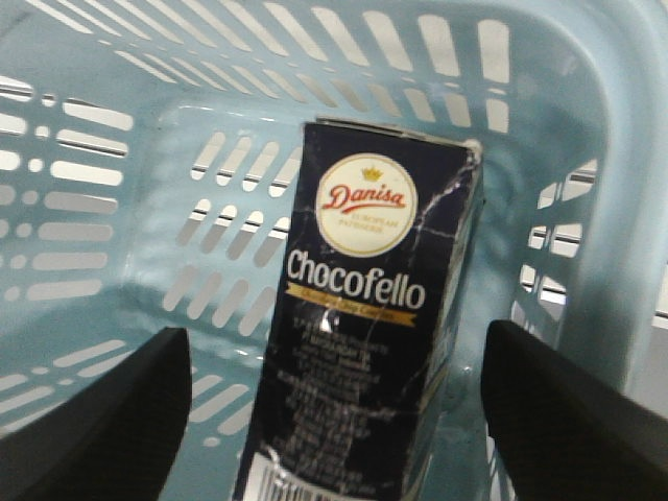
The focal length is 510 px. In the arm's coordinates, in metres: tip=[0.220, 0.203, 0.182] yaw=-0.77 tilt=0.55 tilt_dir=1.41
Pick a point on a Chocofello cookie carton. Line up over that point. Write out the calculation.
Chocofello cookie carton: at (366, 312)
Spot straight below the gripper: (334, 363)
Gap right in the picture ~ 0.009 m
Gap up in the picture ~ 0.013 m
Picture right, in the arm's axes = (cos(yaw), sin(yaw)) = (cos(-0.77), sin(-0.77)) = (0.718, -0.696)
Picture up, in the arm's axes = (-sin(yaw), cos(yaw)) = (0.696, 0.718)
Move = gap right * picture right + gap up * picture up = 0.009 * (0.718, -0.696) + 0.013 * (0.696, 0.718) = (0.016, 0.003) m
New position = tip + move = (0.220, 0.203) + (0.016, 0.003) = (0.236, 0.206) m
Distance to move = sqrt(0.016**2 + 0.003**2) = 0.016 m
Lined up before the move (within 0.02 m)? 0.016 < 0.02, so yes
